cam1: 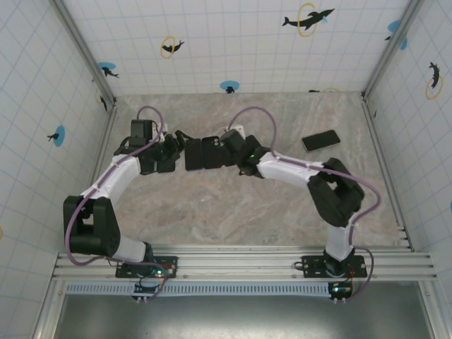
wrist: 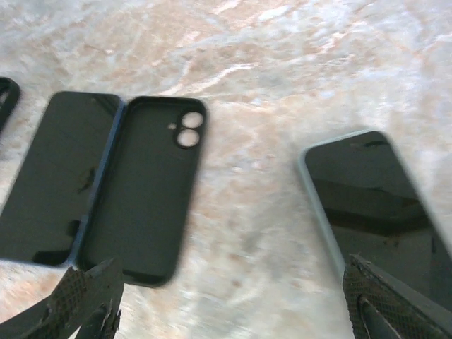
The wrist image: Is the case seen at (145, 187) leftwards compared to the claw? Yep.
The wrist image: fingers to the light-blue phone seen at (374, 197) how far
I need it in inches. Estimated at 5.5in.
